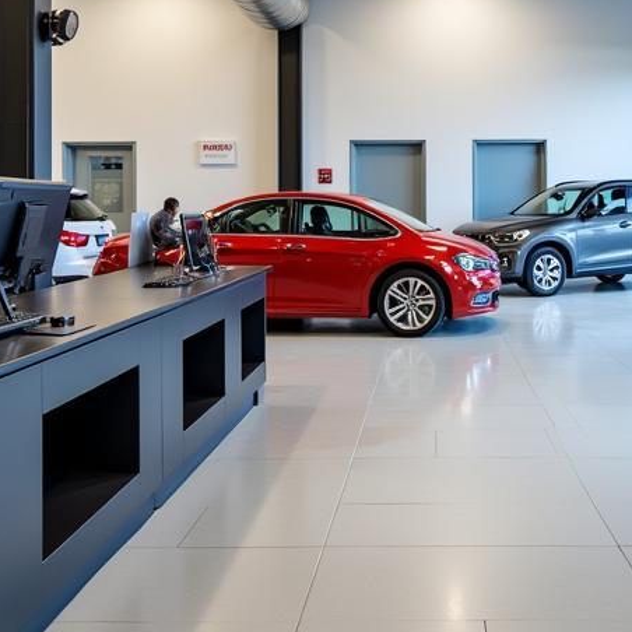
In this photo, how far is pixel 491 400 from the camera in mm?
5267

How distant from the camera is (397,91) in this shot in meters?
12.3

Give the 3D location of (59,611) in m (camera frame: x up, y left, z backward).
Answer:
(-0.83, 0.71, -2.83)

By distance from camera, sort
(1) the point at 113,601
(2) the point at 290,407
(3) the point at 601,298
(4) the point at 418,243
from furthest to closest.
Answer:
(3) the point at 601,298, (4) the point at 418,243, (2) the point at 290,407, (1) the point at 113,601

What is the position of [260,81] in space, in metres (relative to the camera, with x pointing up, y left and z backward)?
(3.30, 0.76, -12.58)

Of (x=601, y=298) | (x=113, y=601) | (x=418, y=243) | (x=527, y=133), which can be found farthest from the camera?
(x=527, y=133)

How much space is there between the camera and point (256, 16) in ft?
36.1

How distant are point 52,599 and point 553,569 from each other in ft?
4.82

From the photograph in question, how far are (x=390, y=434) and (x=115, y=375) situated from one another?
186 centimetres

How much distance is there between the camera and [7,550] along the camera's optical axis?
7.79 feet

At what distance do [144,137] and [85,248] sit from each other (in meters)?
4.69

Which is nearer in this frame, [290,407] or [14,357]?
[14,357]

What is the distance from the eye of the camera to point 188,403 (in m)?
4.39

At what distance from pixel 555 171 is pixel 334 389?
757 centimetres

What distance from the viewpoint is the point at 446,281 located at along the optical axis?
7.71 m

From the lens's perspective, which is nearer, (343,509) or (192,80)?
(343,509)

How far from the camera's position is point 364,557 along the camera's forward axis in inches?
121

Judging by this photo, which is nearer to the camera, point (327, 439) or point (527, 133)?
point (327, 439)

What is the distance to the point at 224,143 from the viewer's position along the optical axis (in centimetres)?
1268

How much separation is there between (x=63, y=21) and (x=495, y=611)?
5.20 m

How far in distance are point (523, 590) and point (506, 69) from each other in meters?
10.4

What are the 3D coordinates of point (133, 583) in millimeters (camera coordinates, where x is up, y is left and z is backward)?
(-811, 544, -3012)

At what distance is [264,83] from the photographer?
12.6 metres
